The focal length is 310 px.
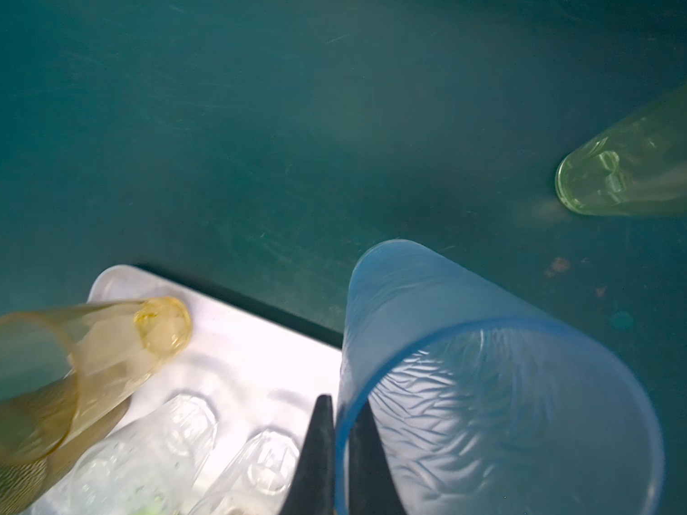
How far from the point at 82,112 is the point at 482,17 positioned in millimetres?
437

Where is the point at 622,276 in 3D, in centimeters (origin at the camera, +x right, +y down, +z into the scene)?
(25.5, 1.6, 29.2)

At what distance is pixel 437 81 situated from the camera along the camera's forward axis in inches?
11.64

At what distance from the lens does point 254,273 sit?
0.31 meters

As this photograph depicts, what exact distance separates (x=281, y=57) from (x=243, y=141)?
3.57 inches

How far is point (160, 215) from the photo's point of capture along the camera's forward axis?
0.32 meters

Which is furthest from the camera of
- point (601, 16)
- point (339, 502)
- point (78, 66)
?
point (78, 66)

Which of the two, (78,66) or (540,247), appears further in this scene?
(78,66)

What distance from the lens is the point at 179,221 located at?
1.036ft

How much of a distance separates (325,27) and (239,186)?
0.584 feet

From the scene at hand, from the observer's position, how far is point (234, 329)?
0.31m

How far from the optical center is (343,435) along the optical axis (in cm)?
7.8

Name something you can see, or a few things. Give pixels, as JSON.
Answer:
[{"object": "pale blue tumbler", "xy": [481, 409]}]

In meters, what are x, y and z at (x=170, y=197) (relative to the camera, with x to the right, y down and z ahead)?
(-0.187, -0.061, 0.316)

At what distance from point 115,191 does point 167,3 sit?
0.20 metres

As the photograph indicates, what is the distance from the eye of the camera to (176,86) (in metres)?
0.31

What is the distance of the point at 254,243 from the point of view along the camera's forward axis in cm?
31.2

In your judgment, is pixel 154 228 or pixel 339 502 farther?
pixel 154 228
